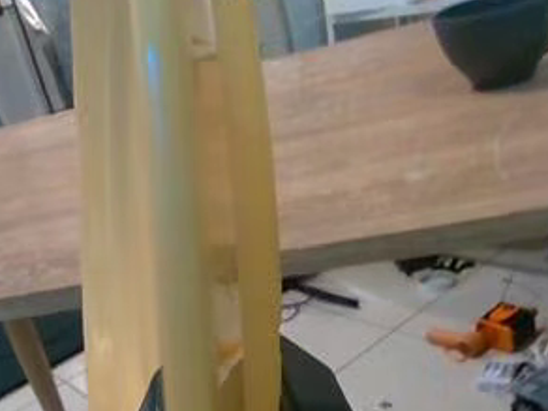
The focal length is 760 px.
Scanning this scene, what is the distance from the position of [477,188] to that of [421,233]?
0.05 metres

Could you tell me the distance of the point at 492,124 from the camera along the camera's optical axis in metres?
0.57

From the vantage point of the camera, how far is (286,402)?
0.08m

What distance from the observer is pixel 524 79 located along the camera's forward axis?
643mm

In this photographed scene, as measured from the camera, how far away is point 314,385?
0.09 meters

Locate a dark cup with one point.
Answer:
(505, 30)

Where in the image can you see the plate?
[160, 203]

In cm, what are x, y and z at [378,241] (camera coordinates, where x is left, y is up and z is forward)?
(-5.7, -2.0, 44.6)

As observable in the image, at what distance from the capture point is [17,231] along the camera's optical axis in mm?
625

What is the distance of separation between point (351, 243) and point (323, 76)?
438 mm

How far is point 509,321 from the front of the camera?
1.54 meters

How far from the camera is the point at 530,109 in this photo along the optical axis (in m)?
0.57

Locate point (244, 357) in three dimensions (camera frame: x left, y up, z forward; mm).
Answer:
(3, -14, 69)

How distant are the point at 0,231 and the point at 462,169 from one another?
0.38m

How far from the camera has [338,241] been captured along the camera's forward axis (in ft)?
1.47
